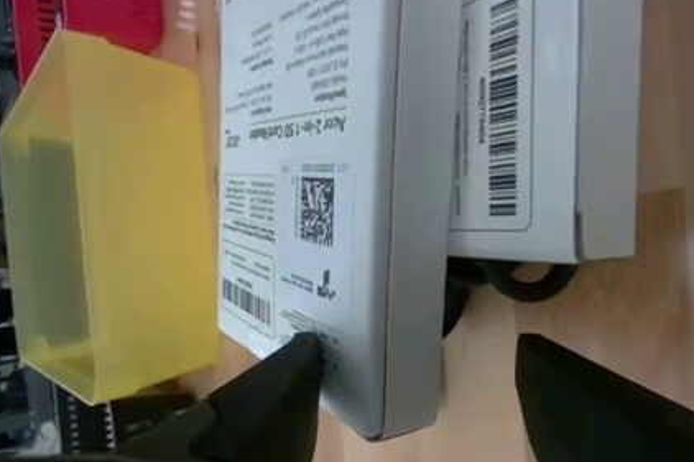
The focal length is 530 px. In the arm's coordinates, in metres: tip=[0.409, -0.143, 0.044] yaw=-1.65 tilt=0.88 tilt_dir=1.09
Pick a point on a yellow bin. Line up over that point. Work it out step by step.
Yellow bin: at (104, 170)
Spot straight below the gripper: (423, 359)
Error right in the image ≈ -0.212 m
Error up in the image ≈ 0.061 m
Image right, in the arm's axes = (cos(yaw), sin(yaw)) = (cos(-1.65), sin(-1.65)) = (-0.079, -0.997)
Image up, in the arm's axes = (-sin(yaw), cos(yaw)) = (0.997, -0.079)
Move = error right × image right + error up × image up = -0.212 × (-0.079, -0.997) + 0.061 × (0.997, -0.079) = (0.078, 0.207) m
New position = tip + move = (0.409, -0.143) + (0.078, 0.207) = (0.487, 0.064) m
Length of the move = √(0.078² + 0.207²) = 0.221 m
Lined up already (within 0.02 m)? 0.221 ≥ 0.02, so no
